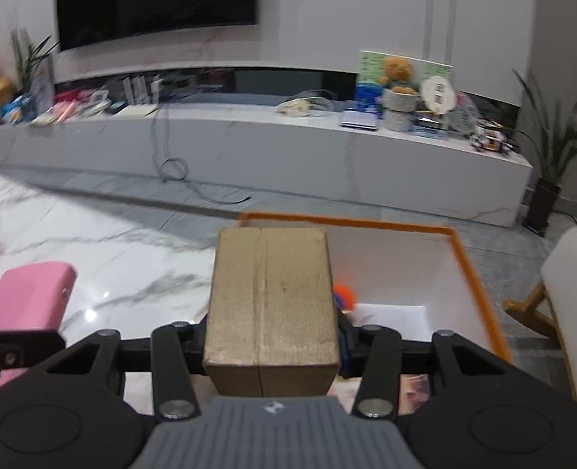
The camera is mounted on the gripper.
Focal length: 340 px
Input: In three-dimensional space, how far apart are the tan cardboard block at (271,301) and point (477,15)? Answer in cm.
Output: Somewhere around 154.2 cm.
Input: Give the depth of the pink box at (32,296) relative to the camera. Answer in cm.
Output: The depth is 15.3 cm.
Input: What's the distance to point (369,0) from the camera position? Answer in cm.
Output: Point (369,0) sits about 112.0 cm away.
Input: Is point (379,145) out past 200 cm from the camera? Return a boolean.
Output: False
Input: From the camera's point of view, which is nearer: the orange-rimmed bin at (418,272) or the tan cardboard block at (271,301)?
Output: The tan cardboard block, I think.
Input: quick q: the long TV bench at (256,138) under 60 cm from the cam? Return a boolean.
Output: False
